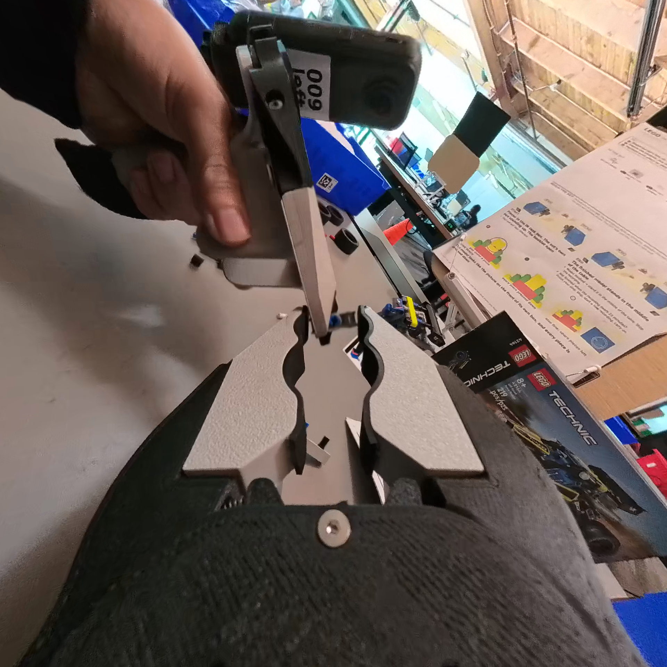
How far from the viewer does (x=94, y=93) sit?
0.419 feet

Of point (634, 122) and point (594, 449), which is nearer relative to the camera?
point (594, 449)

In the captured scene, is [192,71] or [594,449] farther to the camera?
[594,449]

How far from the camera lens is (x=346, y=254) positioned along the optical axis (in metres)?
0.50

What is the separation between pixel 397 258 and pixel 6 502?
0.74 metres

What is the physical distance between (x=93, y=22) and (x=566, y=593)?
229mm

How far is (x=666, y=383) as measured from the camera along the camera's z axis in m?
0.35

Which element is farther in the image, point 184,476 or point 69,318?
point 69,318

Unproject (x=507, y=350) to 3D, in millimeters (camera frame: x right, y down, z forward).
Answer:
(202, 19, 326)

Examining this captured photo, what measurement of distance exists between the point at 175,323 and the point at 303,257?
0.405ft

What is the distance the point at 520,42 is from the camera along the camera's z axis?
183.72 inches

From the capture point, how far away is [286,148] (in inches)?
4.68

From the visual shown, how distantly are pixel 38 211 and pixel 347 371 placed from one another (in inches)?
10.34

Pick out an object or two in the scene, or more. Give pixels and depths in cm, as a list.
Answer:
- partly built model [408, 314]: 35.1 cm
- blue pin [335, 318]: 13.4 cm
- printed sheet [577, 252]: 42.6 cm

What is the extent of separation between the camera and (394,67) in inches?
6.20

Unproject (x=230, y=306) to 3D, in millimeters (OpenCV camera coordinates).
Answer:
(-88, -23, 239)

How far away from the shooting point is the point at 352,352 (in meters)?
0.33

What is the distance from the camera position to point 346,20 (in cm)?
402.0
